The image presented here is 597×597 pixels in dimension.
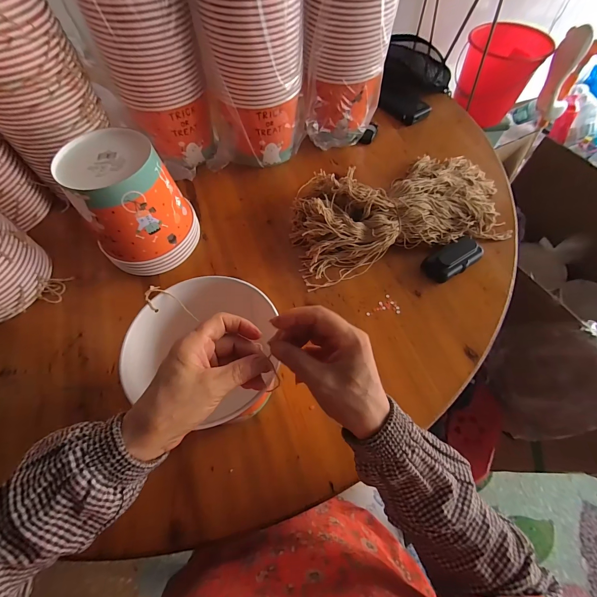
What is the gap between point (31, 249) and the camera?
18.98 inches

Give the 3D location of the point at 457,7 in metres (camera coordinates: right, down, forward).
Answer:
(0.613, -1.126, 1.163)

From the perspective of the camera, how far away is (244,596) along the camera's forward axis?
0.28 metres

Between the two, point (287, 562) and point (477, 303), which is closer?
point (287, 562)

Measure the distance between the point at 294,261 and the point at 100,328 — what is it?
12.86 inches

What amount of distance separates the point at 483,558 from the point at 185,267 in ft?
1.72

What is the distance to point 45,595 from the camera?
0.81m

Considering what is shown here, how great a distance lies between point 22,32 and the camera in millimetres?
388

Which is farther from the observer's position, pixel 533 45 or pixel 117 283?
pixel 533 45

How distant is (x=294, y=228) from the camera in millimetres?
541

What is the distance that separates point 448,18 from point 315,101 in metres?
1.11

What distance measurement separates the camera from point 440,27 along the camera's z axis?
1228 millimetres

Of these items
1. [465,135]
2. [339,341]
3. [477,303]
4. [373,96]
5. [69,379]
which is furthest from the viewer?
[465,135]

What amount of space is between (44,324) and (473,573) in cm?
62.2

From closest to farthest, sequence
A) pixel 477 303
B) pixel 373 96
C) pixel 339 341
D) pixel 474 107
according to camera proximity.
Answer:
1. pixel 339 341
2. pixel 477 303
3. pixel 373 96
4. pixel 474 107

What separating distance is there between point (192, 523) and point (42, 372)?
301 mm

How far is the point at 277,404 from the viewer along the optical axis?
0.41m

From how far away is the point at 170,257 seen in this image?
0.50m

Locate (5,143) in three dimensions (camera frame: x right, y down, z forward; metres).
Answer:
(-0.483, -0.256, 0.496)

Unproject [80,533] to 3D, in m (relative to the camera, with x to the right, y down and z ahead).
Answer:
(-0.151, 0.163, 0.209)

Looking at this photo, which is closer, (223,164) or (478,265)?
(478,265)

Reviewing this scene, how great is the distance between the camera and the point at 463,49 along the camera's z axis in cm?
126.9

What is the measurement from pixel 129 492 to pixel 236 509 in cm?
17.3
